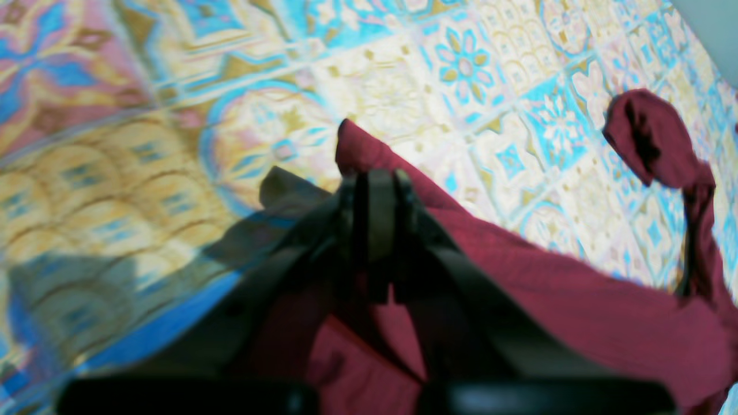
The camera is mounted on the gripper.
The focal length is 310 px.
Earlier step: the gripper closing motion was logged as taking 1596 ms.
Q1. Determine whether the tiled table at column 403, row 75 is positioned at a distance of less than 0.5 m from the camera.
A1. yes

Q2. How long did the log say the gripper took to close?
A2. 1596 ms

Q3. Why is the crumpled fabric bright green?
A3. The crumpled fabric is actually maroon, not bright green.

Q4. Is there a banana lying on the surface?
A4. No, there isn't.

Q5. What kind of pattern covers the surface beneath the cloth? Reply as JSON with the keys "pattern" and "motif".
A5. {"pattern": "decorative tiles", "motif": "floral"}

